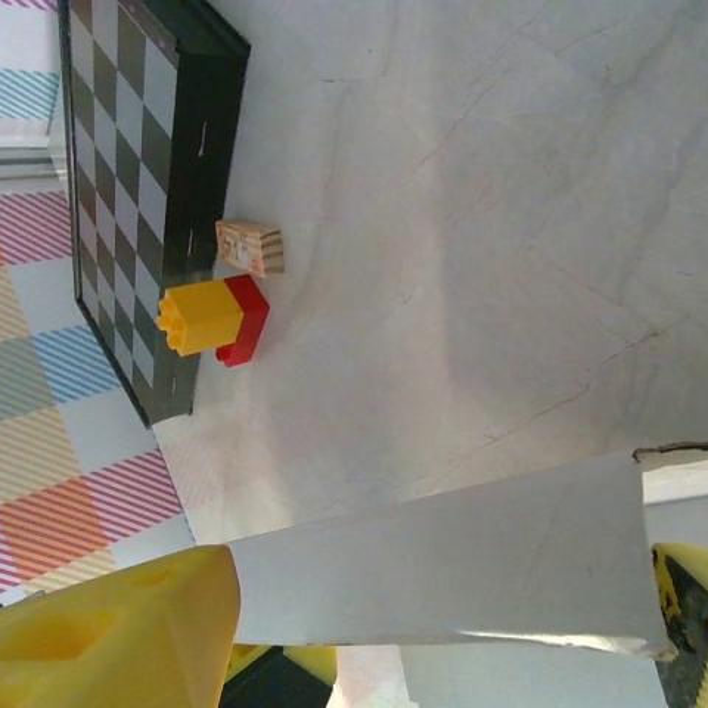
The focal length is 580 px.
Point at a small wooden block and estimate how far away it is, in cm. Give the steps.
Position in the image: (251, 247)
Opposite edges: (247, 271), (252, 224)
Size in pixels = √((252 − 247)² + (271 − 224)²) = 47 px
True size ≈ 3.1 cm
Distance = focal length × true size ÷ size in pixels = 580 × 3.1 ÷ 47 = 38.3 cm
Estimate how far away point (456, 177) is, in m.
0.243
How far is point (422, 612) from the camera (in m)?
0.098
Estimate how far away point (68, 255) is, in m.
0.718
